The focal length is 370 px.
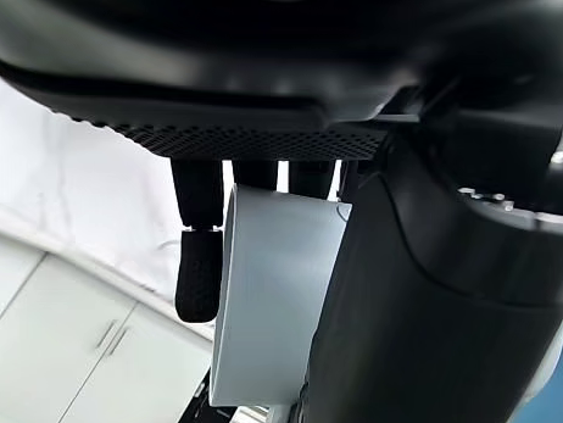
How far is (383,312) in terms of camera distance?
73 mm

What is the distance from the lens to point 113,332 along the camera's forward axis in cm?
148.9

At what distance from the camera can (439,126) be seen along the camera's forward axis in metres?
0.062

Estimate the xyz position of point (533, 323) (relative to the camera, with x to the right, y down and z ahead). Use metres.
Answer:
(0.045, 0.020, 0.064)

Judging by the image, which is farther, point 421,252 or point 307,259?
point 307,259

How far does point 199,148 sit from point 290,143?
2.5 centimetres

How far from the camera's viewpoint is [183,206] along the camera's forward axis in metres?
0.138

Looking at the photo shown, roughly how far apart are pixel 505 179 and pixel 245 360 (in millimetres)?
94

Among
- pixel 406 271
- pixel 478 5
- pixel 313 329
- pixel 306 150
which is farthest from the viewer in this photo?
pixel 313 329

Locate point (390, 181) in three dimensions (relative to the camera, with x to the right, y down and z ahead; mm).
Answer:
(21, -6, 71)

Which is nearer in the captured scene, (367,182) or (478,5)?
(478,5)

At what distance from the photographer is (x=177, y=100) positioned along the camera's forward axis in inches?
2.50

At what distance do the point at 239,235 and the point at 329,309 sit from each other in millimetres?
44

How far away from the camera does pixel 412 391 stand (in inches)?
2.91

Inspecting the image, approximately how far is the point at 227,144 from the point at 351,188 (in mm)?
60

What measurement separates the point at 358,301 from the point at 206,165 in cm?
7.3

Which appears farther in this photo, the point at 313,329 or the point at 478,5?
the point at 313,329

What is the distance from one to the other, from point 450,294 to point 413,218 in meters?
0.015

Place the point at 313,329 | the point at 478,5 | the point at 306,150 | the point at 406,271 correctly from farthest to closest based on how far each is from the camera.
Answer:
the point at 313,329
the point at 306,150
the point at 406,271
the point at 478,5

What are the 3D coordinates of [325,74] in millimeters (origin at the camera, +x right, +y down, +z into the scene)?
(7, -20, 57)

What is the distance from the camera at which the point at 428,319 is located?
6.9cm

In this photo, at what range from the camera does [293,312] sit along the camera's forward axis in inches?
4.74

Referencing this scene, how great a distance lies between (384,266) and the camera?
0.072 metres
